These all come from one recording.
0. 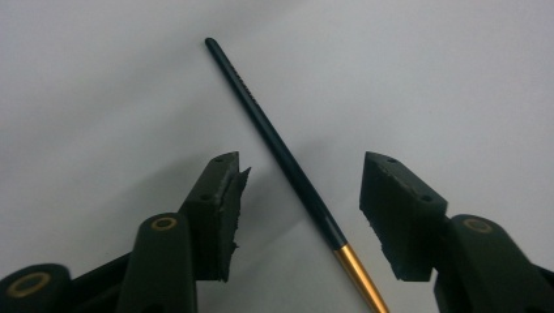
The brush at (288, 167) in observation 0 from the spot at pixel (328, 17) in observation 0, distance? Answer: 7.9 centimetres.
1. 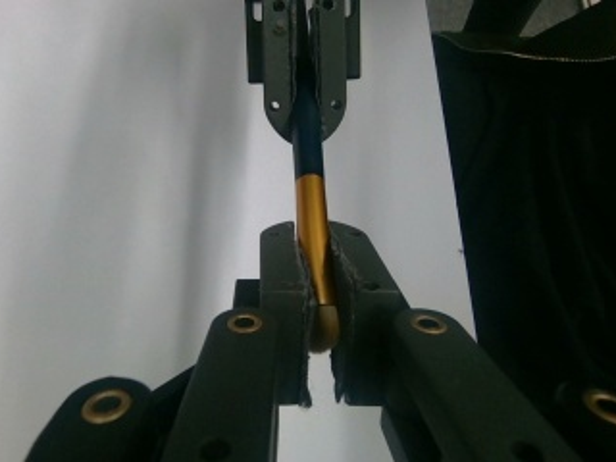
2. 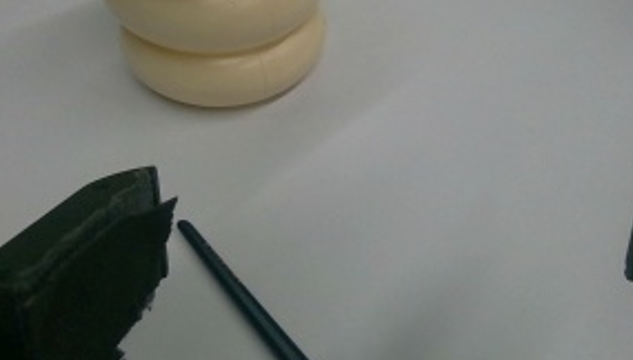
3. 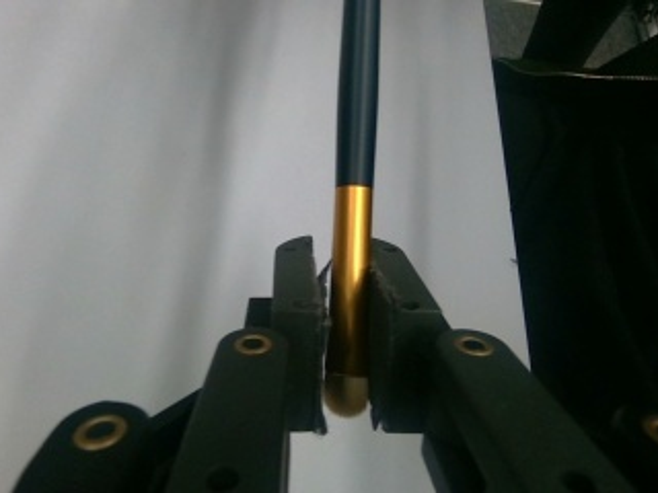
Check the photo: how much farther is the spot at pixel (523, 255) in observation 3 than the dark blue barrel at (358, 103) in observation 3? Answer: 19.5 centimetres.
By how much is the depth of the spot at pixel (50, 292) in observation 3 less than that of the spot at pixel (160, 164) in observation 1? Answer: 4.3 centimetres.
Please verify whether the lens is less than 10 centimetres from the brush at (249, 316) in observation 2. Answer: No.
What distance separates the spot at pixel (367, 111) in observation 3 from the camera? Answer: 9.9 centimetres.
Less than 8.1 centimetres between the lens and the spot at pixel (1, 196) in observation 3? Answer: No.
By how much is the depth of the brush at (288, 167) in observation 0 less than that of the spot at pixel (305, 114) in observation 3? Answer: 9.3 centimetres.
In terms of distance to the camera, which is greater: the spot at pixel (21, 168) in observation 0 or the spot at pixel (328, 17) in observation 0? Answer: The spot at pixel (328, 17) in observation 0.
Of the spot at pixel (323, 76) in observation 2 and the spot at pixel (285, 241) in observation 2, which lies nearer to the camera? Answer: The spot at pixel (285, 241) in observation 2.
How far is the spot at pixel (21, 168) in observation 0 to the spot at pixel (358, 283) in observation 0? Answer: 15.1 centimetres.
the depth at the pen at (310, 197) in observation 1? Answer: 10.0 centimetres.
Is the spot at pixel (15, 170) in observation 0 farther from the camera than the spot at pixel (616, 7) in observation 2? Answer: No.
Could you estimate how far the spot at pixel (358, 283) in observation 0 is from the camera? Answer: 12.6 centimetres.
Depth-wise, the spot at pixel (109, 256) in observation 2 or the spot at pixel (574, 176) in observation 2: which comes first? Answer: The spot at pixel (109, 256) in observation 2.
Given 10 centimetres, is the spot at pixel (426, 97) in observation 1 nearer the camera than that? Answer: No.
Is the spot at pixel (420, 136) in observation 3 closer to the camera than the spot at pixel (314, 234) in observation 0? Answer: No.
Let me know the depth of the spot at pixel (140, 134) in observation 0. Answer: 12.4 centimetres.
